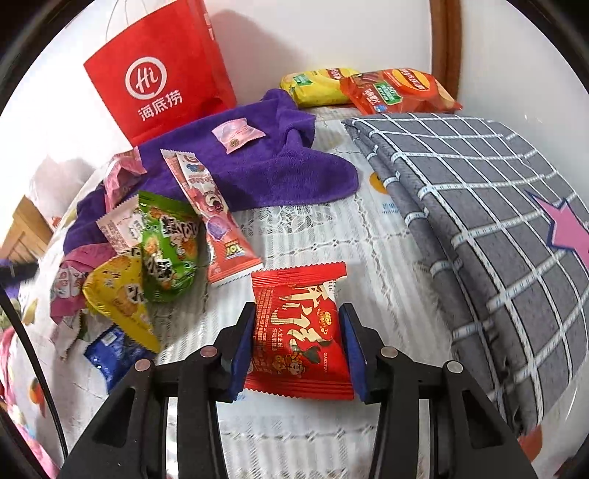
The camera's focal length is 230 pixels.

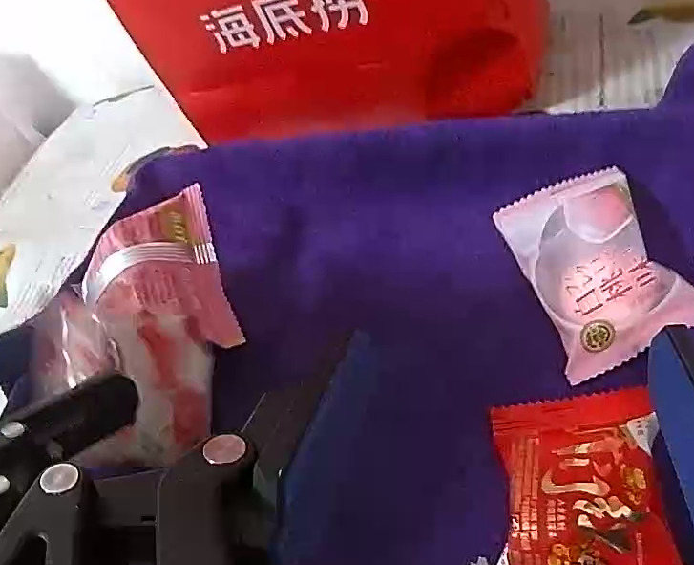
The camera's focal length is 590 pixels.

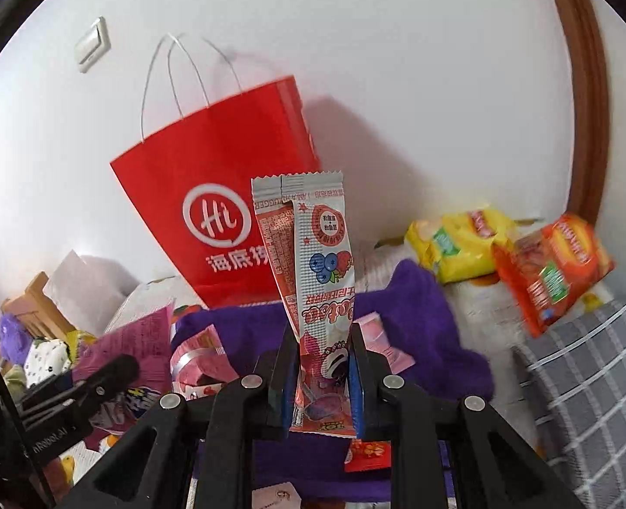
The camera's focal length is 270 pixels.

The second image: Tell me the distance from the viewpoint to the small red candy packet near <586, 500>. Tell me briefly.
I'd say 14.1 centimeters.

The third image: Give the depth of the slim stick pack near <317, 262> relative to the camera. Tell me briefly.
Somewhere near 9.1 centimeters.

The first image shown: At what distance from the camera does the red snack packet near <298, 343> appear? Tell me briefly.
Roughly 9.6 centimeters from the viewpoint.

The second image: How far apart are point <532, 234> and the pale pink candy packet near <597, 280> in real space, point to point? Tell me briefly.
About 3.3 centimeters, straight-line.

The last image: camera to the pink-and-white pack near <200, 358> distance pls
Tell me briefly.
25.0 centimeters from the camera.

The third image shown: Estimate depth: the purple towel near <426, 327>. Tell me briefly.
I'd say 24.1 centimeters.

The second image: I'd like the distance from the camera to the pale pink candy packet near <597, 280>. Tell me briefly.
The camera is 18.7 centimeters from the pale pink candy packet near <597, 280>.

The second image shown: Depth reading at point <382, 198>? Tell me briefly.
About 26.9 centimeters.

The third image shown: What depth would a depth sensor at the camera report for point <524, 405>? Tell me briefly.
15.5 centimeters.

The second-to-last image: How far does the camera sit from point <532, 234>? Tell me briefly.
It's about 21.0 centimeters away.

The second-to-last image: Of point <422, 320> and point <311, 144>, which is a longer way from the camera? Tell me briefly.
Looks like point <311, 144>.

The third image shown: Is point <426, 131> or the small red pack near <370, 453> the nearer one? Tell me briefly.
The small red pack near <370, 453>.

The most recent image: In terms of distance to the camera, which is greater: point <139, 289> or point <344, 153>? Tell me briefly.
Point <139, 289> sits farther back.

